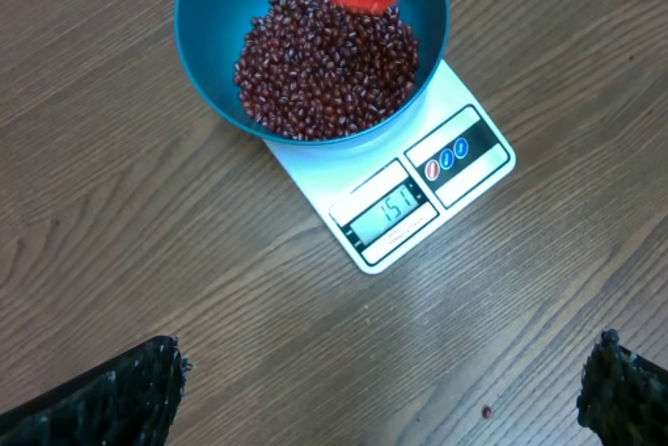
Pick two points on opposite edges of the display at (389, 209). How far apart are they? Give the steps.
Physical size ≈ 5.3 cm
Opposite edges: (357, 236), (410, 193)
Size in the image = sqrt((410 - 357)^2 + (236 - 193)^2) = 68 px
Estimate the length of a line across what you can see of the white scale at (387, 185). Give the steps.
Physical size ≈ 15.3 cm
Opposite edges: (318, 211), (474, 96)
Size in the image = sqrt((474 - 318)^2 + (211 - 96)^2) = 194 px
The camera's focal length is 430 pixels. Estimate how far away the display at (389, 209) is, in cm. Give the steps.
Depth = focal length * physical size / size in the image = 430 * 5.3 / 68 = 33.5 cm
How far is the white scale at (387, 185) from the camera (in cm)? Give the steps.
Depth = focal length * physical size / size in the image = 430 * 15.3 / 194 = 33.9 cm
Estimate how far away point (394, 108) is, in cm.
29.7
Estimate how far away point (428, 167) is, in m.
0.333
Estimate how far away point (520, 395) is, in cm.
33.0
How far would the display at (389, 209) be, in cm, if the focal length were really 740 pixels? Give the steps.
Depth = focal length * physical size / size in the image = 740 * 5.3 / 68 = 57.7 cm
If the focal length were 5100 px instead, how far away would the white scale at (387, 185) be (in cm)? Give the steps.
Depth = focal length * physical size / size in the image = 5100 * 15.3 / 194 = 402.2 cm
